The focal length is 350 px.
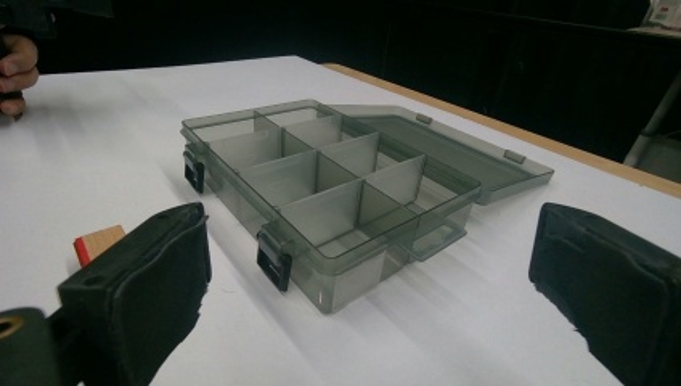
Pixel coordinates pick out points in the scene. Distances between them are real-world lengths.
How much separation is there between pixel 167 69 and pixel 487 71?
1234 millimetres

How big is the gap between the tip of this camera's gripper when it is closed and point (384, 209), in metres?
0.104

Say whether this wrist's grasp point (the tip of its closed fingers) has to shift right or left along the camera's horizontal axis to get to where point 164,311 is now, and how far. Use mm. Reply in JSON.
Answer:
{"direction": "left", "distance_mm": 43}

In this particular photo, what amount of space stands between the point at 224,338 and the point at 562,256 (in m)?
0.149

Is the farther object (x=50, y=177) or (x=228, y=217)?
(x=50, y=177)

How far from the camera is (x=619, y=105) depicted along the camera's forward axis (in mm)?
1153

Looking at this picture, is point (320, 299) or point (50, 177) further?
point (50, 177)

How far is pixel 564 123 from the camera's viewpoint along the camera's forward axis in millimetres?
1287

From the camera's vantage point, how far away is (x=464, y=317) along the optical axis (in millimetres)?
191

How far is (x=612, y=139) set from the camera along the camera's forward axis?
119.4 cm

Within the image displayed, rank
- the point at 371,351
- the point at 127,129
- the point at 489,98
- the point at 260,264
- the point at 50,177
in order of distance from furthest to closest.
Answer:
1. the point at 489,98
2. the point at 127,129
3. the point at 50,177
4. the point at 260,264
5. the point at 371,351

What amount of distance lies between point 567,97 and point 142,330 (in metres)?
1.513

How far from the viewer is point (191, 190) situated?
0.271 metres

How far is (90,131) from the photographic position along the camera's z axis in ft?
1.135

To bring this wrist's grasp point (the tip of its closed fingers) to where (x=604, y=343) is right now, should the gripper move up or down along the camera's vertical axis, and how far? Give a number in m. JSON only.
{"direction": "down", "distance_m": 0.024}

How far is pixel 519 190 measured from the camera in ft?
0.994

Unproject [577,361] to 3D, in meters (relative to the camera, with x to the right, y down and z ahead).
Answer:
(0.120, 0.085, 0.175)

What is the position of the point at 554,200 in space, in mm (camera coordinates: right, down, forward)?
(192, 7, 309)

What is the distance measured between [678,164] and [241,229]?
4.149 feet

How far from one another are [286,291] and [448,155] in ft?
0.776

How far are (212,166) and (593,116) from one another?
1.403m

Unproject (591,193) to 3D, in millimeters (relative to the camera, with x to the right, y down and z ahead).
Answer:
(238, 1, 327)

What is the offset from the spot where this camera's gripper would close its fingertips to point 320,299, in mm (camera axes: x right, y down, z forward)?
(-19, 48, 67)

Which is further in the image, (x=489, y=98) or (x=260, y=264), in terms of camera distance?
(x=489, y=98)

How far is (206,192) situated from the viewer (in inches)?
10.59

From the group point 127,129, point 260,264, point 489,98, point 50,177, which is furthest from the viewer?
point 489,98

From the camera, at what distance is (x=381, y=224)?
21.9 centimetres
